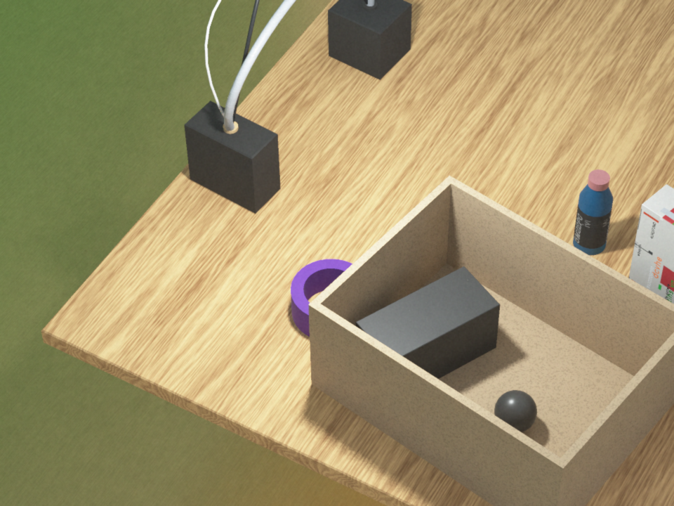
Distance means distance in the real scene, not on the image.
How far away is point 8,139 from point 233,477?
0.984 meters

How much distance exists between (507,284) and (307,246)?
1.002 ft

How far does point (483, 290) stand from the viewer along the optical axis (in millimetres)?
2313

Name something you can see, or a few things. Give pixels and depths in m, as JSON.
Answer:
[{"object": "ball", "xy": [517, 410], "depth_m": 2.233}, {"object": "bottle", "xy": [593, 214], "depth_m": 2.418}]

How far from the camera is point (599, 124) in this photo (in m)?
2.664

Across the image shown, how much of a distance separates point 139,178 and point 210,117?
0.988 metres

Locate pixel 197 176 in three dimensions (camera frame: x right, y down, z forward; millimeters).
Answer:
(-210, -115, 2574)

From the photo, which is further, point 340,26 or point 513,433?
point 340,26

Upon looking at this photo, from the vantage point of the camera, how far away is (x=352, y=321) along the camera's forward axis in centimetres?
231.2

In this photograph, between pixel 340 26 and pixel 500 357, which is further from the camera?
pixel 340 26

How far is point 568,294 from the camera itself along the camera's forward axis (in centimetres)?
232.0

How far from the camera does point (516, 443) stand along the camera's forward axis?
2.070 meters

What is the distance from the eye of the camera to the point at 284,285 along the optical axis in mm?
2452

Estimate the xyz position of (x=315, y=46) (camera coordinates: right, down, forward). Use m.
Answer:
(-0.035, -0.337, 2.791)

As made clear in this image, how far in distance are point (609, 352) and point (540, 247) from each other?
7.02 inches

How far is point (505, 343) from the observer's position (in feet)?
7.787

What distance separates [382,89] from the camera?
8.928ft

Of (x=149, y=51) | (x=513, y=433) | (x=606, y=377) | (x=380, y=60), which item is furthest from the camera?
(x=149, y=51)
